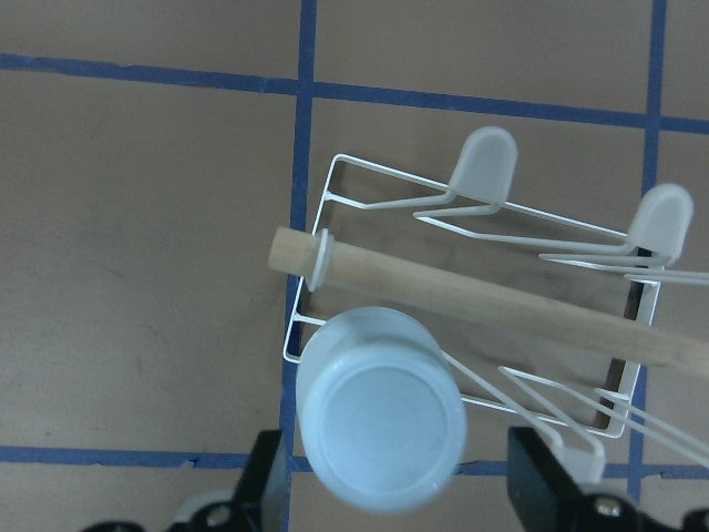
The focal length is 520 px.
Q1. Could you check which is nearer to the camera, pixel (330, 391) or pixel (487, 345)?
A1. Pixel (330, 391).

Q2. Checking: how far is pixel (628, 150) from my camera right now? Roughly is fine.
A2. Approximately 35 centimeters.

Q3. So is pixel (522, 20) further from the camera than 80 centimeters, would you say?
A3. Nope.

